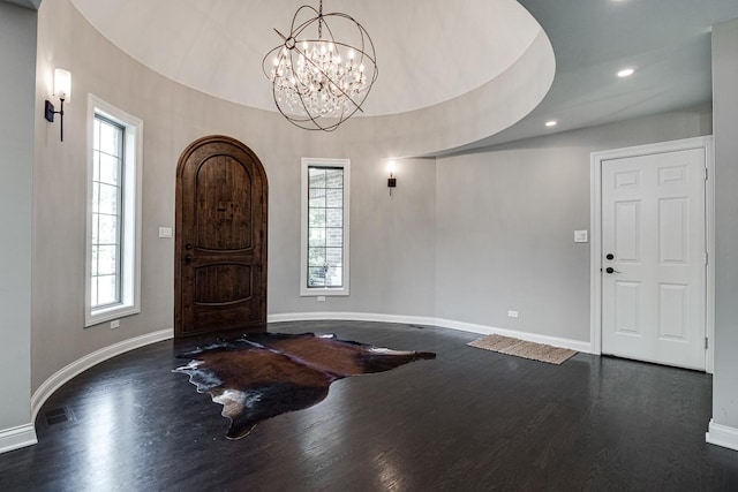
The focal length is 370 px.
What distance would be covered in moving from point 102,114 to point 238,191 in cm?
176

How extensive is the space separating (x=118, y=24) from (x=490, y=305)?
204 inches

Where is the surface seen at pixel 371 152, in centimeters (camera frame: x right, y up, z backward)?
(4, 141, -565)

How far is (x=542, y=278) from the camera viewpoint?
4453 millimetres

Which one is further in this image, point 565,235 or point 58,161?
point 565,235

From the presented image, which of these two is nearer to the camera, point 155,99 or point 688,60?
point 688,60

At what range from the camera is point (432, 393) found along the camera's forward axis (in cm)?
293

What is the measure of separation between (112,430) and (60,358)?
121 centimetres

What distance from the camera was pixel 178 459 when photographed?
2.00 meters

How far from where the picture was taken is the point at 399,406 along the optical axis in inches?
106

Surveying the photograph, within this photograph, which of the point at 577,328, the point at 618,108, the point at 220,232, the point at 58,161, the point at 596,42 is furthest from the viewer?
the point at 220,232

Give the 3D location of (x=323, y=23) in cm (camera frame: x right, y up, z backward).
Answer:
(-59, 288, -483)

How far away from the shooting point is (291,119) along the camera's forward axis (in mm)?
5488

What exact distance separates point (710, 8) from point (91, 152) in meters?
4.66

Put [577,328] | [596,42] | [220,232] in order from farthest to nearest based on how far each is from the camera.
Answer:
1. [220,232]
2. [577,328]
3. [596,42]

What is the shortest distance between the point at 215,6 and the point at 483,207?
4.05 metres

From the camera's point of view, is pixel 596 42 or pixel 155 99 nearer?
pixel 596 42

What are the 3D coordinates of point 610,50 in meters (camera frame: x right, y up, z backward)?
(1.60, 1.30, -2.47)

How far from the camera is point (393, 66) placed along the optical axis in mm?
5191

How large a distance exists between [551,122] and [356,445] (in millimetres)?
3619

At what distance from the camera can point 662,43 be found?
2.37 meters

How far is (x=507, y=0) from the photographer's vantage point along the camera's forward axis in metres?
3.60

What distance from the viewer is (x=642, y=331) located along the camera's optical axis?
148 inches
